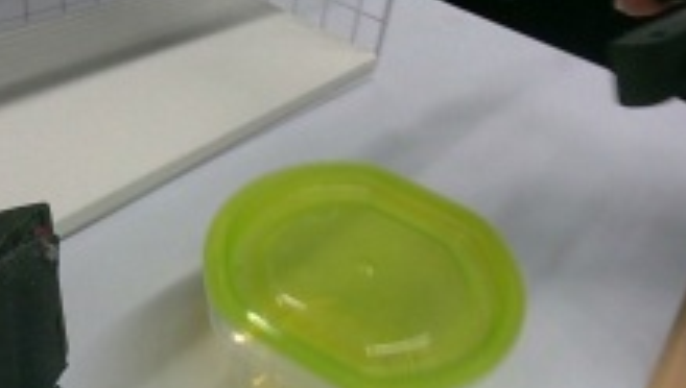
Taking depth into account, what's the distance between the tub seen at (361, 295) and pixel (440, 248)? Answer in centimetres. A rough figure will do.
Approximately 3 centimeters
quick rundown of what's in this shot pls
A clear plastic container with a translucent lime green lid sits on a pale surface, with a flat white board behind it to the left and dark gripper fingers at the left and upper right edges.
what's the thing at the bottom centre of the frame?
Clear container with a green lid
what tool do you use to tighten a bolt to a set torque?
A torque wrench
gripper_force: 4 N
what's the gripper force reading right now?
The gripper force reads 4 N.
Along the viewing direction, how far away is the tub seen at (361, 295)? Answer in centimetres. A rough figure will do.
Approximately 23 centimeters
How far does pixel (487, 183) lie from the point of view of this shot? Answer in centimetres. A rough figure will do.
Approximately 39 centimeters
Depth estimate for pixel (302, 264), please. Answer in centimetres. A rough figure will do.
Approximately 24 centimeters
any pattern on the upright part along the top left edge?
Yes, it has a grid of thin dark lines.
